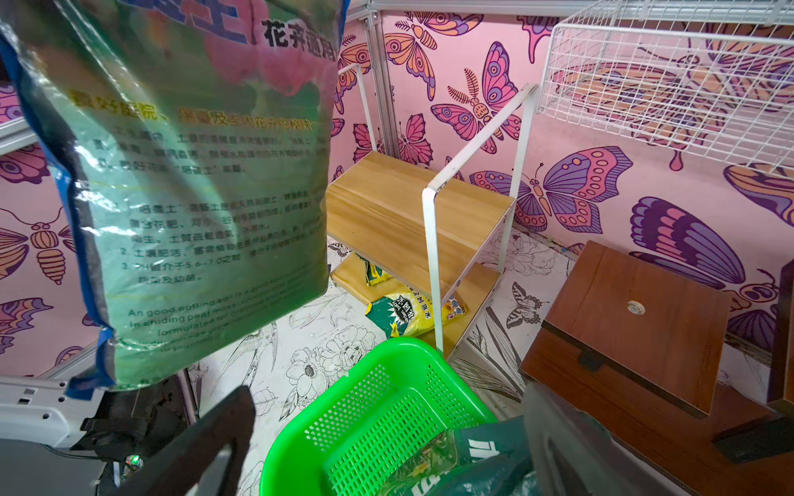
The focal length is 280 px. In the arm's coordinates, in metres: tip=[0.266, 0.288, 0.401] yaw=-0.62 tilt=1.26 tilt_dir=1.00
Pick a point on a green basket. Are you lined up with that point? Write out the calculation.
Green basket: pixel (378, 407)
Where the gripper would land if it went straight down: below the image
Offset right in the image ≈ -0.075 m
Offset up in the image ≈ 0.112 m
Image right, in the arm's axes = (cos(yaw), sin(yaw)) = (cos(-0.62), sin(-0.62)) = (0.814, -0.581)
Image up, in the arm's axes = (-sin(yaw), cos(yaw)) = (0.581, 0.814)
Move = offset right × image right + offset up × image up = -0.075 × (0.814, -0.581) + 0.112 × (0.581, 0.814) = (0.004, 0.135) m
Target = tip + move = (0.266, 0.288) + (0.004, 0.135) = (0.270, 0.423) m
Distance to move = √(0.004² + 0.135²) = 0.135 m
Lined up (within 0.02 m)? 0.135 ≥ 0.02, so no
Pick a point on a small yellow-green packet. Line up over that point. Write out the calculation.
Small yellow-green packet: pixel (408, 311)
Where the gripper would land if it went straight down: below the image
Offset right in the image ≈ -0.014 m
Offset up in the image ≈ 0.232 m
Image right, in the arm's axes = (cos(yaw), sin(yaw)) = (cos(-0.62), sin(-0.62)) = (0.814, -0.581)
Image up, in the arm's axes = (-sin(yaw), cos(yaw)) = (0.581, 0.814)
Move = offset right × image right + offset up × image up = -0.014 × (0.814, -0.581) + 0.232 × (0.581, 0.814) = (0.123, 0.197) m
Target = tip + move = (0.266, 0.288) + (0.123, 0.197) = (0.389, 0.485) m
Distance to move = √(0.123² + 0.197²) = 0.232 m
Already lined up (within 0.02 m)? 0.232 ≥ 0.02, so no
